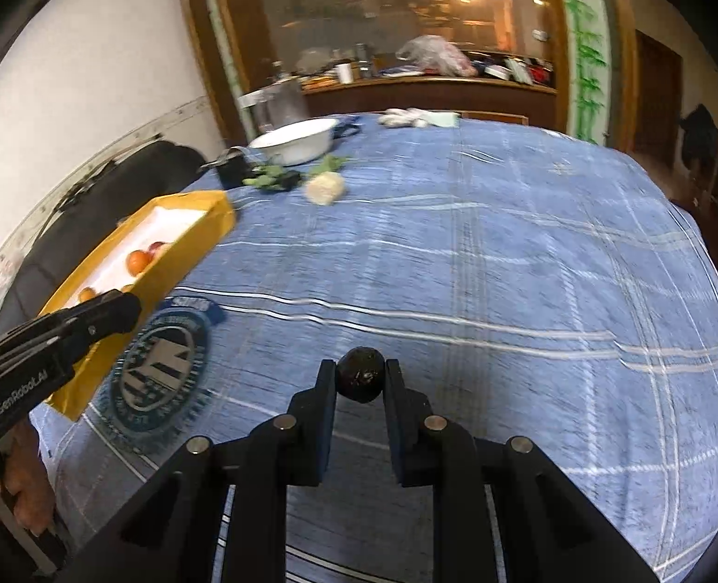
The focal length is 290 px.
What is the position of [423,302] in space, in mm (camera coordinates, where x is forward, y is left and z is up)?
(191, -44, -7)

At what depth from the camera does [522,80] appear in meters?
0.56

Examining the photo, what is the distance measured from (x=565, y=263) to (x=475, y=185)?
148mm

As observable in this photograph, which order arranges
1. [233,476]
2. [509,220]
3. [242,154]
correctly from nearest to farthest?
[233,476] < [509,220] < [242,154]

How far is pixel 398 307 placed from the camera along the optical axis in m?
0.19

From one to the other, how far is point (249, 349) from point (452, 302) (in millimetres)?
144

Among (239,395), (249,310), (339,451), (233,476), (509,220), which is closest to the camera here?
(233,476)

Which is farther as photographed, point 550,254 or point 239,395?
point 550,254

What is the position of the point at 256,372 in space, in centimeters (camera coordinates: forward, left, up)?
(17.2, 6.7, -5.2)

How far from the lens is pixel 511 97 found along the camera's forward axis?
62.6 centimetres

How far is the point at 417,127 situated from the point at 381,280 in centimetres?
40.3

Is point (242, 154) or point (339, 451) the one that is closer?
point (339, 451)

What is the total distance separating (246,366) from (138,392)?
10.8cm

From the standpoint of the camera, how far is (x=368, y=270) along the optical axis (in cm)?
22.2

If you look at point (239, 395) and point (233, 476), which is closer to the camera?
point (233, 476)

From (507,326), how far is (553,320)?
0.04m

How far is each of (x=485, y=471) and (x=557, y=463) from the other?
0.09 meters

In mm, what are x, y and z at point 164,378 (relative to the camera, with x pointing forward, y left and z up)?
(177, 151, -67)

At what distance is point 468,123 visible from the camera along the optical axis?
0.46m

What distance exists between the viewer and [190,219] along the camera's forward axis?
14.20 inches

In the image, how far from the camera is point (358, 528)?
0.10 meters

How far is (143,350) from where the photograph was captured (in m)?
0.20

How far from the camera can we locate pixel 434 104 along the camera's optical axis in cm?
72.9
